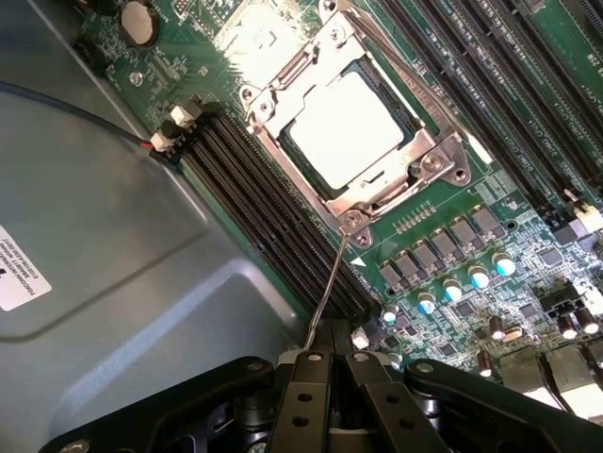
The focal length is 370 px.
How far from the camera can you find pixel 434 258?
6.94 inches

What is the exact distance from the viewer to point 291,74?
172 mm

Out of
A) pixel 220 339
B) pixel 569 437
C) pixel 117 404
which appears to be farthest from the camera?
pixel 220 339

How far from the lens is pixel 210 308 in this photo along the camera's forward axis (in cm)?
18.6

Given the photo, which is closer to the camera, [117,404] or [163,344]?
[117,404]

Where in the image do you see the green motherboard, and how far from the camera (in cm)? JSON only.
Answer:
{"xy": [472, 236], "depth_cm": 16.7}

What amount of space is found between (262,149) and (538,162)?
0.417 feet

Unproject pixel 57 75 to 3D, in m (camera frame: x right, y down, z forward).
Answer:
(-0.127, -0.081, 0.191)

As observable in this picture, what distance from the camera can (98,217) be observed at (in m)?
0.164

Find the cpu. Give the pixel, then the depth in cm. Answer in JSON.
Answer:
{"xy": [345, 127], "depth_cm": 17.0}

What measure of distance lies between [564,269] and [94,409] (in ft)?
0.647

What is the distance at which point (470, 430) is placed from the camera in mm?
91

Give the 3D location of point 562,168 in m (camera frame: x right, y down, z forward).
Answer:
(0.107, -0.025, 0.150)

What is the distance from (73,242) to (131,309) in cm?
3.6

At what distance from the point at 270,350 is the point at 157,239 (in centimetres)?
8.4

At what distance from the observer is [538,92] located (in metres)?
0.142

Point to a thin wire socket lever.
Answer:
[331,282]

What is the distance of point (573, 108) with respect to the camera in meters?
0.143

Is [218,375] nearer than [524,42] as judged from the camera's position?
Yes

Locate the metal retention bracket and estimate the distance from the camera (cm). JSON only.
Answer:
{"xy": [430, 159], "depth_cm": 16.2}

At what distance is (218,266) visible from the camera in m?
0.203
